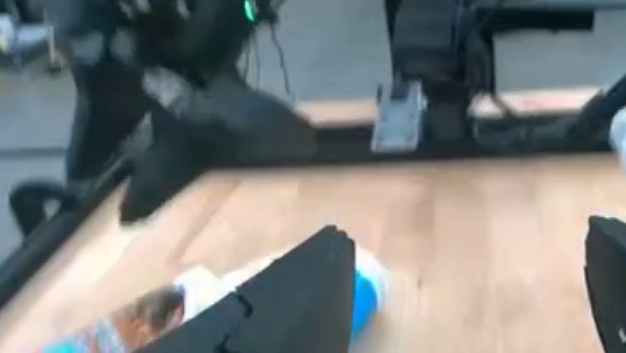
camera depth of the spot at (555, 235) (m): 0.457
range the spot at (329, 195) to the spot at (273, 199) (m): 0.057
the spot at (179, 287) distance from lens (m): 0.408
range the spot at (555, 235) to the spot at (173, 72) (m): 0.333
distance camera to the spot at (273, 199) (m): 0.585
